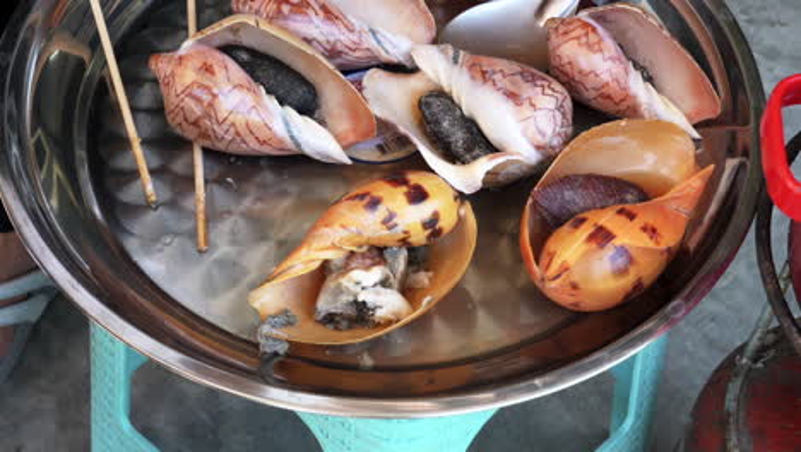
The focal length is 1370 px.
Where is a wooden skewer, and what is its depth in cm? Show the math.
Location: (199, 197)
Edge pixels: (195, 142), (202, 250)
Apparent span = sqrt((202 - 195)^2 + (250 - 142)^2) = 108 px
Physical span ≈ 6.2 cm
Depth = focal length * physical span / apparent span = 1370 * 6.2 / 108 = 78.6 cm
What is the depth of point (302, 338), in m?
0.728
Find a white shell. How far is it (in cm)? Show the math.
Location: (483, 100)
Edge pixels: (363, 81), (569, 136)
Apparent span = sqrt((569 - 363)^2 + (136 - 81)^2) = 213 px
Physical span ≈ 12.0 cm
Depth = focal length * physical span / apparent span = 1370 * 12.0 / 213 = 77.2 cm
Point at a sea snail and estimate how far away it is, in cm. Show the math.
Location: (261, 93)
Edge pixels: (149, 62), (375, 127)
Apparent span = sqrt((375 - 149)^2 + (127 - 62)^2) = 235 px
Physical span ≈ 13.4 cm
Depth = focal length * physical span / apparent span = 1370 * 13.4 / 235 = 78.1 cm
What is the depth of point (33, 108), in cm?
79.3
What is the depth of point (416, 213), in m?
0.731
